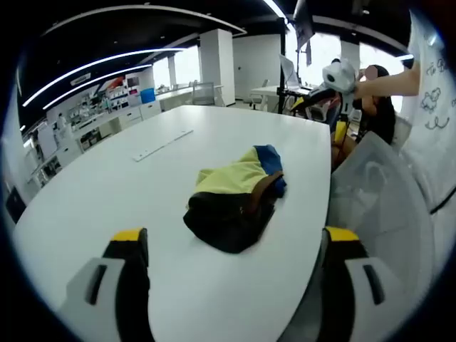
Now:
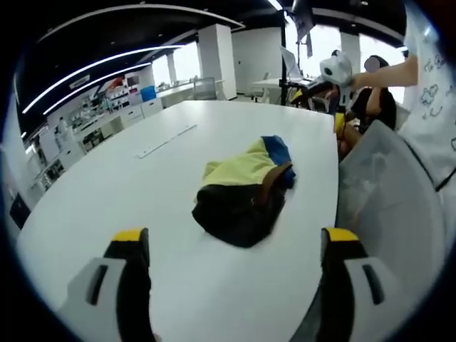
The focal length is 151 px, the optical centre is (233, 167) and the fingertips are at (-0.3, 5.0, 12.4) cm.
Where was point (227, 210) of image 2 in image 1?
[217, 217]
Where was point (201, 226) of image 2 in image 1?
[192, 232]
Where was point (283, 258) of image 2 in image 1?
[271, 264]
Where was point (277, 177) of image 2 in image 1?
[267, 187]
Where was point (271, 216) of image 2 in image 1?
[260, 225]
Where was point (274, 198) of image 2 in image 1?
[263, 207]
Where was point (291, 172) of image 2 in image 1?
[282, 181]
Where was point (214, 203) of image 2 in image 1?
[204, 210]
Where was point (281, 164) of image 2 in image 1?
[272, 173]
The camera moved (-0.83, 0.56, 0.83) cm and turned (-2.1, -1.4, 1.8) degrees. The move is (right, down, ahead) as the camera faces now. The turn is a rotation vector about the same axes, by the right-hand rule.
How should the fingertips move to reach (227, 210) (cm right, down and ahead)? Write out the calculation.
Same point in image 1: (217, 217)
Lens distortion: small
Without the rotation = (217, 217) rotated by (2.1, 1.4, -1.8) degrees = (222, 211)
Parallax in x = 222 - 227 = -5 px, too small to triangulate
Estimated depth ~ 22.5 cm
Right of the camera ~ -0.9 cm
Down from the camera ~ 6.6 cm
Offset = (right, down, depth) - fingertips = (-0.9, 6.6, 22.5) - (-0.3, 5.0, 12.4) = (-0.6, 1.6, 10.1) cm
Would closing now pinch that exact spot? no
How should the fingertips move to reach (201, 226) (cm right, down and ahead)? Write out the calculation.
Same point in image 1: (192, 232)
Lens distortion: small
Without the rotation = (192, 232) rotated by (2.1, 1.4, -1.8) degrees = (198, 226)
Parallax in x = 198 - 201 = -3 px, too small to triangulate
Estimated depth ~ 22.3 cm
Right of the camera ~ -5.1 cm
Down from the camera ~ 9.5 cm
Offset = (right, down, depth) - fingertips = (-5.1, 9.5, 22.3) - (-0.3, 5.0, 12.4) = (-4.8, 4.5, 9.9) cm
Would closing now pinch that exact spot? no
